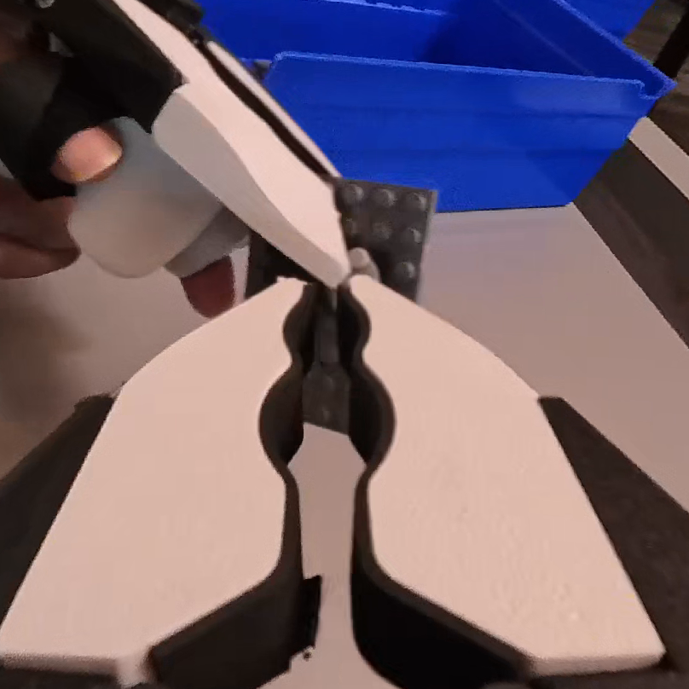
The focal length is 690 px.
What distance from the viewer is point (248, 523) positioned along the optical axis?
0.077 metres

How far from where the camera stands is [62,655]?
64 mm

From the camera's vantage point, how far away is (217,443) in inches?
3.45

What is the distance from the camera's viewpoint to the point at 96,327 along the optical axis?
0.287 metres

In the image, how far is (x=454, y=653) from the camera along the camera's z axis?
67 millimetres

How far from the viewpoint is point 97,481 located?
82mm

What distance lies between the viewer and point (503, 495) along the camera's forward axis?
0.081 meters

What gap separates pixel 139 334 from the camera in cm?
29.0
